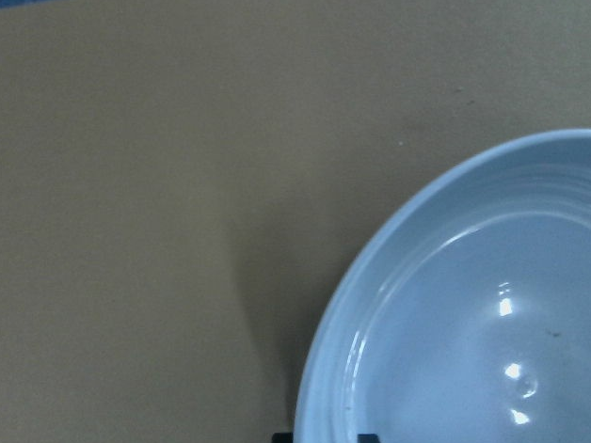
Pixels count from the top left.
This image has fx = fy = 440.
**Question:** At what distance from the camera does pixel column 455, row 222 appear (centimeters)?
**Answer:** Its depth is about 15.7 centimeters.

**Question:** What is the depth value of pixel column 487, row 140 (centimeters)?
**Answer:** I'd estimate 16.3 centimeters.

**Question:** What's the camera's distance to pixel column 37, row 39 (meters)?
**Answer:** It's about 0.131 meters away.

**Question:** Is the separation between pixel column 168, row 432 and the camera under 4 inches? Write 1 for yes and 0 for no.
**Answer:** 0

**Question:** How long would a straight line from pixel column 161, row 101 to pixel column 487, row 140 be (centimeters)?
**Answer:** Looks like 11.6 centimeters.

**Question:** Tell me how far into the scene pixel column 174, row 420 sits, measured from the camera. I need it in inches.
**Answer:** I'd say 6.0 inches.

